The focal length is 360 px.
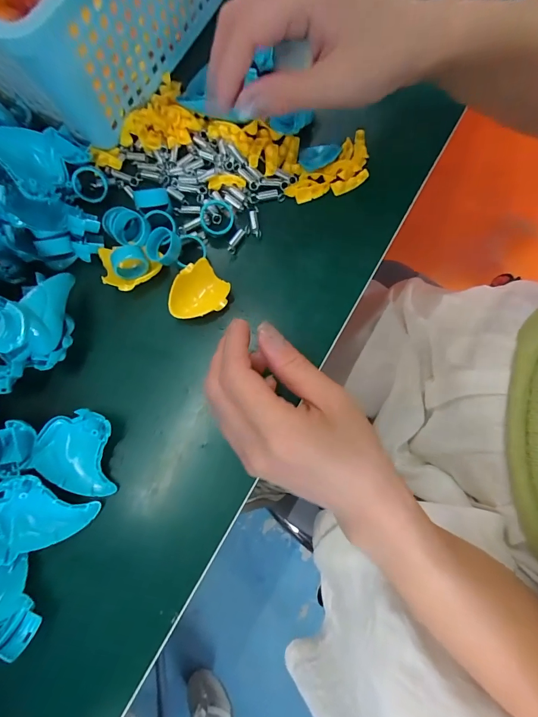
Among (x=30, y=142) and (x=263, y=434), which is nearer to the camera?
(x=263, y=434)

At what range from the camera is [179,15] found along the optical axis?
11.19 inches

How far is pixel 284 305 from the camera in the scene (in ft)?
0.91

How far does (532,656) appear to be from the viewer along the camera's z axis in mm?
207

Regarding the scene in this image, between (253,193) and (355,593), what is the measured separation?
0.34 m

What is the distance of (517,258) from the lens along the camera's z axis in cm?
60.0

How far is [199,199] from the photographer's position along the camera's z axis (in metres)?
0.28

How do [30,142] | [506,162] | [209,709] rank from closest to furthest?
[30,142], [506,162], [209,709]

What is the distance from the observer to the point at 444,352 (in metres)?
0.38

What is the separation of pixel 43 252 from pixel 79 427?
0.13 m

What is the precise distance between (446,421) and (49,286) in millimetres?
379

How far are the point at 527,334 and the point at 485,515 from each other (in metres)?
0.17

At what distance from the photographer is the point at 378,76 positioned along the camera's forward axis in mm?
210

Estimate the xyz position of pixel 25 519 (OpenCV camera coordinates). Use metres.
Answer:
(-0.158, 0.104, 0.233)

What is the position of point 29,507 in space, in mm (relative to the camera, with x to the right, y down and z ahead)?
(-157, 98, 235)

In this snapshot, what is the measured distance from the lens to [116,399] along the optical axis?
0.868 feet

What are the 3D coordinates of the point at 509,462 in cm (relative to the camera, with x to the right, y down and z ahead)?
(21.0, 9.1, 31.5)

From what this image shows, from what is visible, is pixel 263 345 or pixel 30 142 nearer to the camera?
pixel 263 345

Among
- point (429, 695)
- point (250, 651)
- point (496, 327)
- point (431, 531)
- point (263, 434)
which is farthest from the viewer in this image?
point (250, 651)

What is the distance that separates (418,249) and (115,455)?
0.75 meters

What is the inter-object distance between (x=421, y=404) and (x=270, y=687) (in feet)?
2.81

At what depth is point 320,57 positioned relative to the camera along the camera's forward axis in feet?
0.65

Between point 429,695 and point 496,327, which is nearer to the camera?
point 429,695
